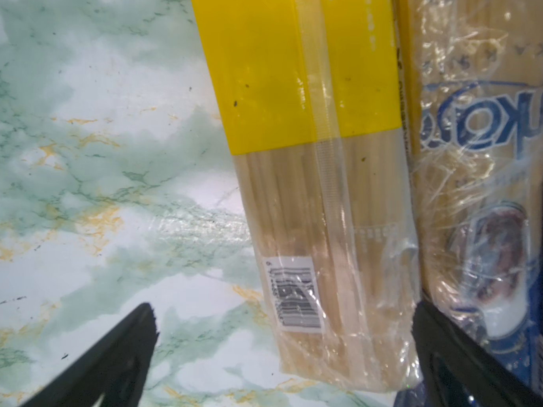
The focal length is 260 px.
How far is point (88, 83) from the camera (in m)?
0.142
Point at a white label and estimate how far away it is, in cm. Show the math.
Pixel: (292, 278)
Edges: (272, 299), (318, 291)
Apparent size = sqrt((318 - 272)**2 + (299 - 291)**2) = 47 px
True size ~ 2.2 cm
Depth = focal length * true size / apparent size = 260 * 2.2 / 47 = 12.2 cm
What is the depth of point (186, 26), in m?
0.130
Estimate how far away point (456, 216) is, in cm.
9.9
